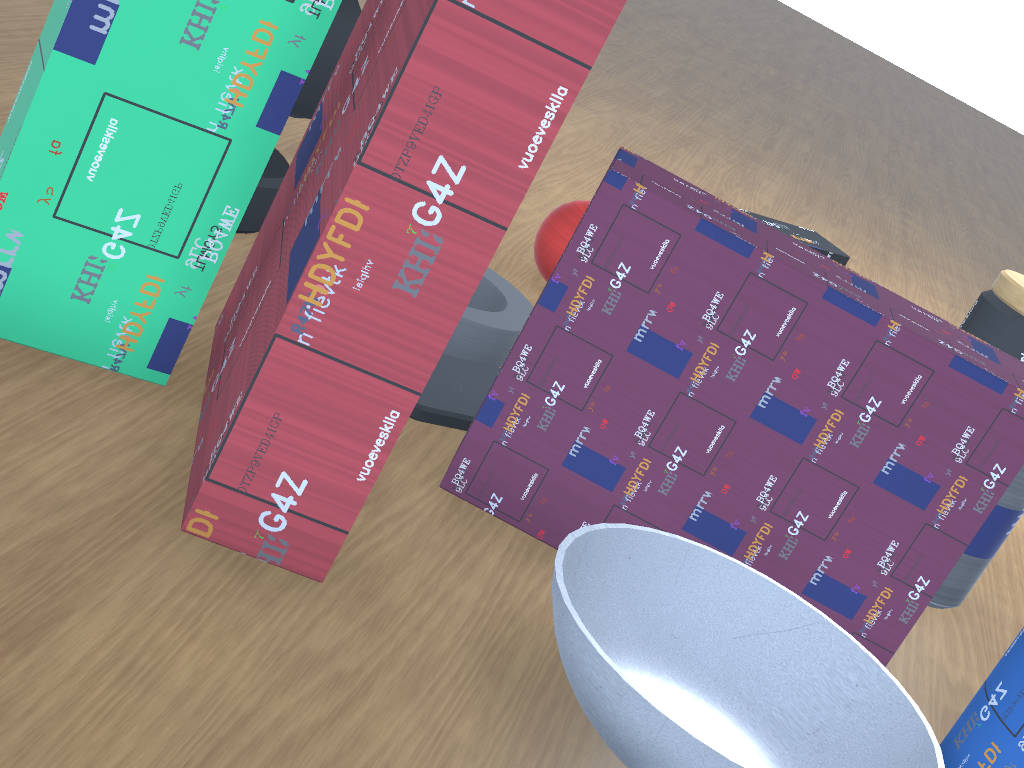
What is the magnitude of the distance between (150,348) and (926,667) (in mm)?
414

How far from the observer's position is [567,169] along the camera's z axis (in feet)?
4.693

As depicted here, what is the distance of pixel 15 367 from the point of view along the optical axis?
63.1 cm

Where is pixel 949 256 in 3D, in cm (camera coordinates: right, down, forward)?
(55.8, -16.3, 206.3)

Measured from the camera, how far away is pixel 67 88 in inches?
23.79

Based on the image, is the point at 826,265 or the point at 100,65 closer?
the point at 100,65

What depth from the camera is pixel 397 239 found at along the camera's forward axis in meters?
0.545

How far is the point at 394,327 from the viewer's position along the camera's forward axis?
0.558 meters

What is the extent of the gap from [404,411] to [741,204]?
1.165 metres

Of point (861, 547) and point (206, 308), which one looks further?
point (206, 308)

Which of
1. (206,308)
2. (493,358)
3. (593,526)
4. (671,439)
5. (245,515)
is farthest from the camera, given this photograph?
(493,358)

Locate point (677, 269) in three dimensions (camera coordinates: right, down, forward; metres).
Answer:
(0.069, -0.048, 0.675)

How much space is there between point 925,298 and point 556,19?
50.00 inches

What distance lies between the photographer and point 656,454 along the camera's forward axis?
2.299 feet

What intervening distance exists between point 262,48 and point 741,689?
0.318m

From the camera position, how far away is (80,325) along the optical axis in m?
0.653

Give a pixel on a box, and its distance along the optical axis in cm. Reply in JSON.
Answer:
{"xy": [746, 407], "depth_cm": 68.9}

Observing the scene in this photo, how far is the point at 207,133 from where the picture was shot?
629 mm
